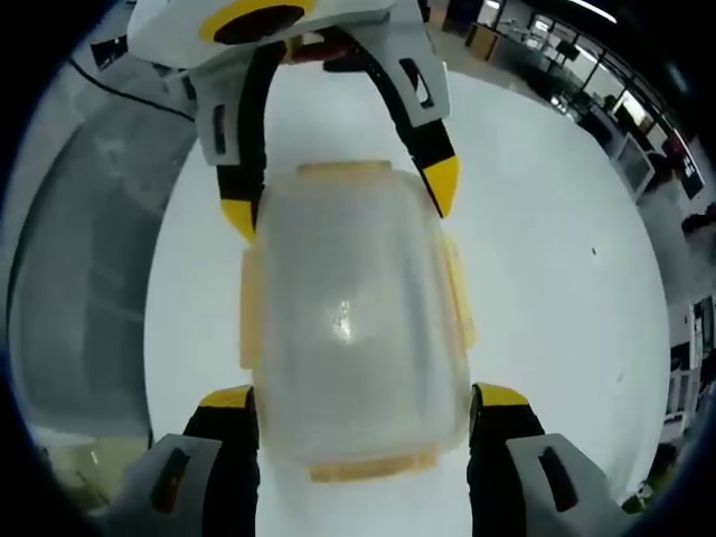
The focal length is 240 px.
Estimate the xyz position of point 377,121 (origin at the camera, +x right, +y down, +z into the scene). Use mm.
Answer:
(21, -206, 267)

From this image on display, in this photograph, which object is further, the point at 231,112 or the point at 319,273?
the point at 319,273

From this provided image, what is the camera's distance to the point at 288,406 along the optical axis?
4.15 inches

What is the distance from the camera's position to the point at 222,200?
120mm

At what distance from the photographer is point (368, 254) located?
0.138 meters

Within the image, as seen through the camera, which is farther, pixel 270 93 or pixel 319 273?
pixel 270 93

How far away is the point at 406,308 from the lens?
0.422 ft

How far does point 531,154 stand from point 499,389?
1.310 ft

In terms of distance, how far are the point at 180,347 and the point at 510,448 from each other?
9.38 inches

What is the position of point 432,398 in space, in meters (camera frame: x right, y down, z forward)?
(0.037, 0.065, 0.110)

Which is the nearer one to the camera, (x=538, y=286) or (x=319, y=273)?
(x=319, y=273)

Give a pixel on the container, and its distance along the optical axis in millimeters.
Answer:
(352, 324), 125 millimeters

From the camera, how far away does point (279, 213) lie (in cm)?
14.3

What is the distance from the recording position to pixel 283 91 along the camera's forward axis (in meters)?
0.295

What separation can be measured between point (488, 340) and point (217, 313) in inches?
9.30

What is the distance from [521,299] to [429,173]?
0.560 feet

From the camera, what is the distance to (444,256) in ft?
0.457

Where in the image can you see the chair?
(78, 257)

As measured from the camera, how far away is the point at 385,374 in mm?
115
